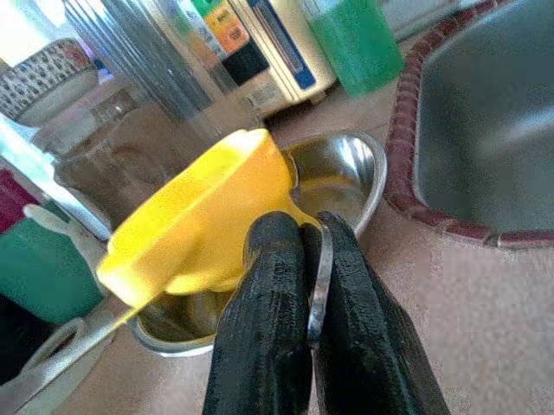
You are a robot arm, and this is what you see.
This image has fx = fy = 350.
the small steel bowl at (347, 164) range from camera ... 0.200 metres
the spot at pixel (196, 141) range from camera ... 0.378 metres
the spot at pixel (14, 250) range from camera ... 0.271 metres
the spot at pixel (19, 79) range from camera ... 0.308 metres
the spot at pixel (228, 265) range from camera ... 0.170 metres
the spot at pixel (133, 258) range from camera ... 0.147 metres
